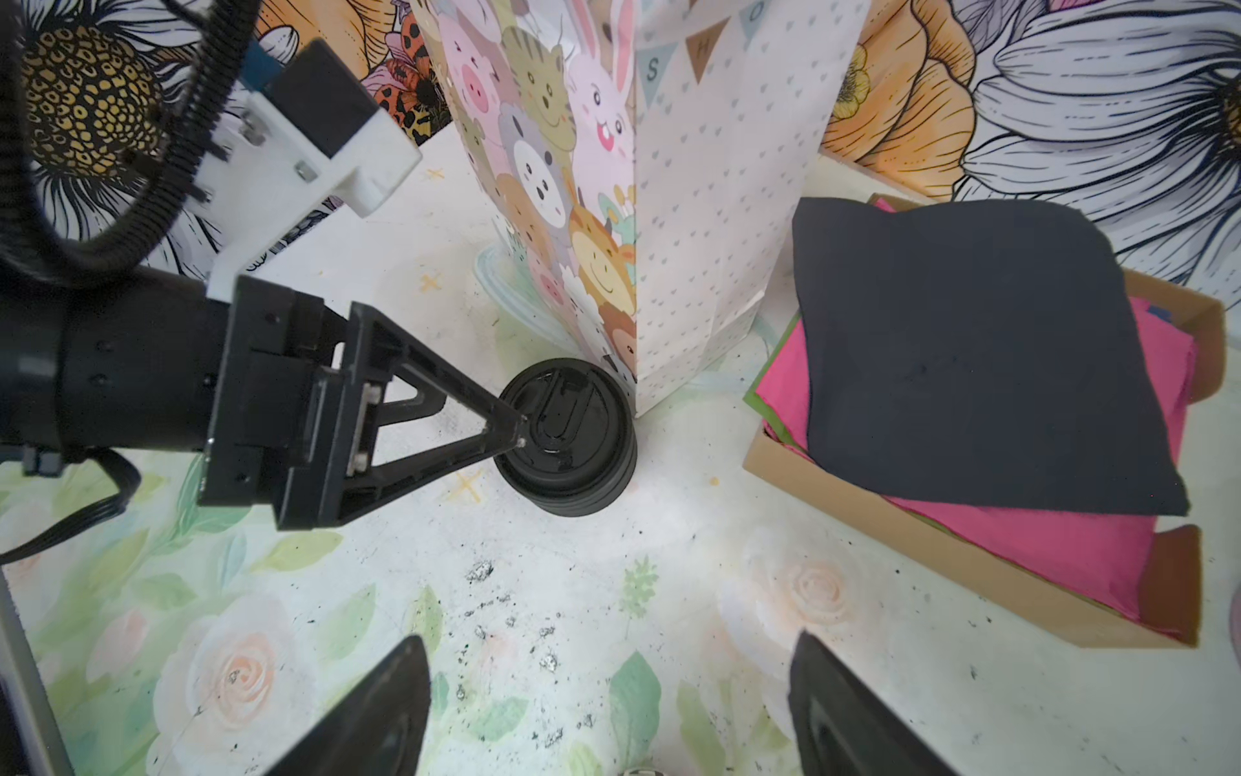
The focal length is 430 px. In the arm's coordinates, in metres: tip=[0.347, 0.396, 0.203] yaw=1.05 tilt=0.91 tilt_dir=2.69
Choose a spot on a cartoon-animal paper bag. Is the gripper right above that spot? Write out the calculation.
Cartoon-animal paper bag: at (640, 117)
Where the gripper would land: (640, 638)
Error right in the image: about 0.010 m
Error up in the image: about 0.137 m
Image right, in the arm's axes = (cos(yaw), sin(yaw)) = (cos(1.05), sin(1.05)) = (0.498, 0.867)
Image up, in the arm's axes = (-sin(yaw), cos(yaw)) = (-0.867, 0.498)
Move = error right * image right + error up * image up = 0.010 * (0.498, 0.867) + 0.137 * (-0.867, 0.498) = (-0.114, 0.077) m
Target = tip + move = (0.347, 0.396) + (-0.114, 0.077) = (0.233, 0.473) m
Distance to move = sqrt((-0.114)^2 + 0.077^2) = 0.138 m
Lined up (within 0.02 m)? 0.138 >= 0.02, so no
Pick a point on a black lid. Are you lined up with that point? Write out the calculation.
Black lid: at (571, 470)
Where the gripper would land: (640, 638)
Error right in the image: about -0.037 m
Error up in the image: about 0.083 m
Image right, in the arm's axes = (cos(yaw), sin(yaw)) = (cos(1.05), sin(1.05)) = (0.498, 0.867)
Image up, in the arm's axes = (-sin(yaw), cos(yaw)) = (-0.867, 0.498)
Move = error right * image right + error up * image up = -0.037 * (0.498, 0.867) + 0.083 * (-0.867, 0.498) = (-0.090, 0.009) m
Target = tip + move = (0.347, 0.396) + (-0.090, 0.009) = (0.257, 0.405) m
Distance to move = sqrt((-0.090)^2 + 0.009^2) = 0.090 m
Lined up (within 0.02 m)? 0.090 >= 0.02, so no
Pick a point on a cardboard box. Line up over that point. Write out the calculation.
Cardboard box: at (1057, 610)
Where the gripper would land: (640, 638)
Error right in the image: about 0.214 m
Error up in the image: about 0.014 m
Image right, in the arm's axes = (cos(yaw), sin(yaw)) = (cos(1.05), sin(1.05)) = (0.498, 0.867)
Image up, in the arm's axes = (-sin(yaw), cos(yaw)) = (-0.867, 0.498)
Move = error right * image right + error up * image up = 0.214 * (0.498, 0.867) + 0.014 * (-0.867, 0.498) = (0.094, 0.193) m
Target = tip + move = (0.347, 0.396) + (0.094, 0.193) = (0.441, 0.589) m
Distance to move = sqrt(0.094^2 + 0.193^2) = 0.215 m
Lined up to begin with (within 0.02 m)? 0.215 >= 0.02, so no
